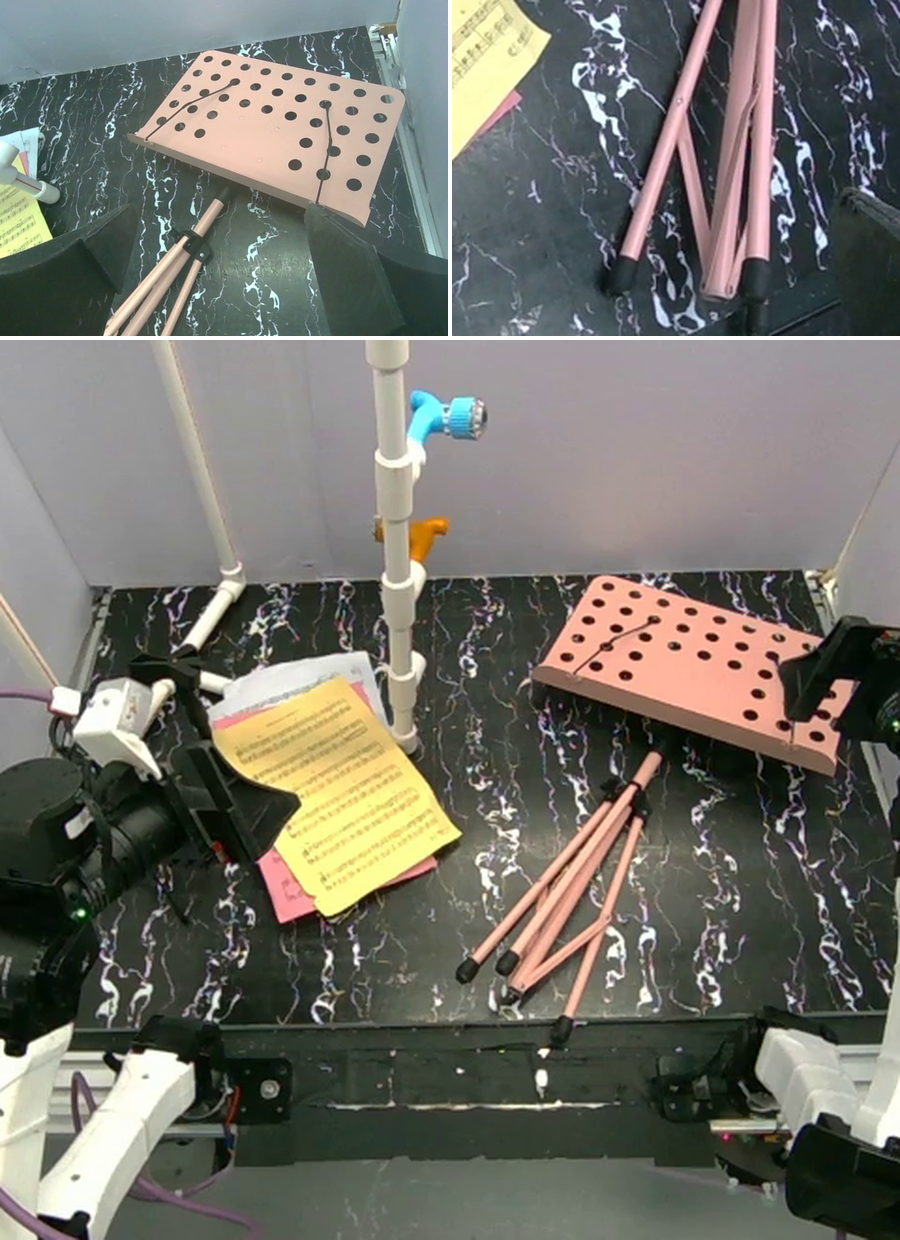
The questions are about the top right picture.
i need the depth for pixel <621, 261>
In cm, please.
around 50.9 cm
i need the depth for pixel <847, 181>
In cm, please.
around 67.6 cm
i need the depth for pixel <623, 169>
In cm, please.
around 54.0 cm
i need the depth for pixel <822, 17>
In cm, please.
around 70.4 cm
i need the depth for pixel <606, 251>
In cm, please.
around 51.8 cm
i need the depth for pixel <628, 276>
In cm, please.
around 50.8 cm
